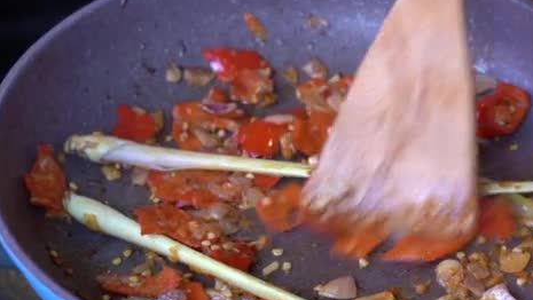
Question: Report the point-to-point distance between the sliced chili piece at pixel (174, 225) and the green lemongrass stem at pixel (263, 166).
Answer: 4.1cm

Question: Could you work out the distance between point (338, 139) and point (462, 119)?
Answer: 4.7cm

Question: For this image, determine the depth of the sliced chili piece at pixel (174, 225).
Answer: 53.1cm

Question: Does the green lemongrass stem at pixel (263, 166) sit beyond the 30cm mark from the camera?
Answer: yes

Question: Give me the range from the camera to point (237, 28).
Answer: 60.8cm

